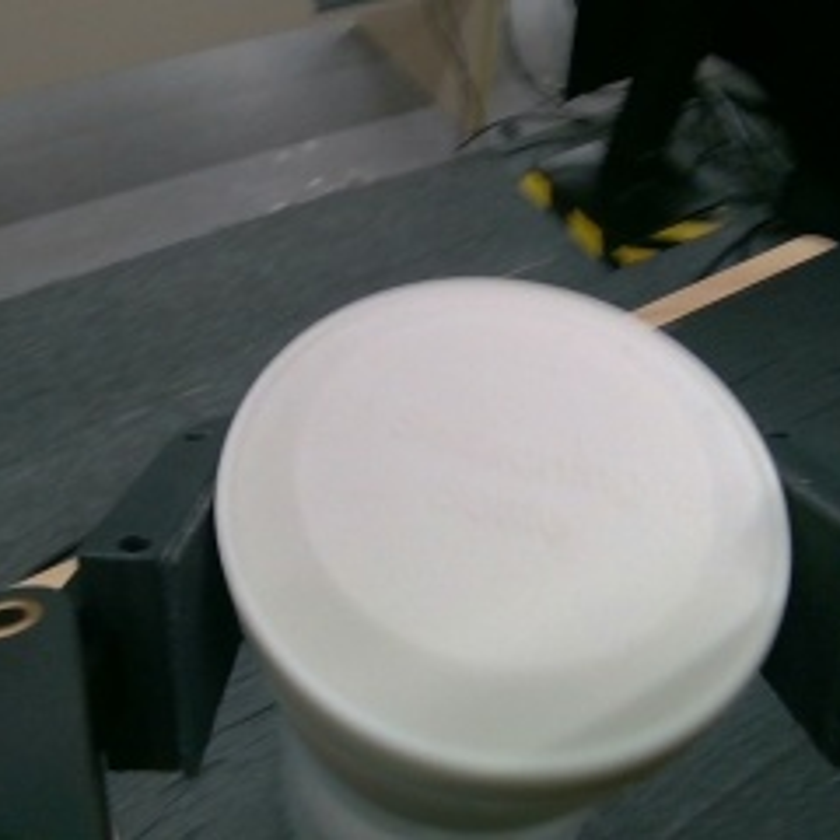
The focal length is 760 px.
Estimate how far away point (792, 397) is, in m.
0.326
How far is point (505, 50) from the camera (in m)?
2.038
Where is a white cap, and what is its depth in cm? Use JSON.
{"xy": [509, 516], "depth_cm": 8.2}
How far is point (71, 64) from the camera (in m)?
1.420
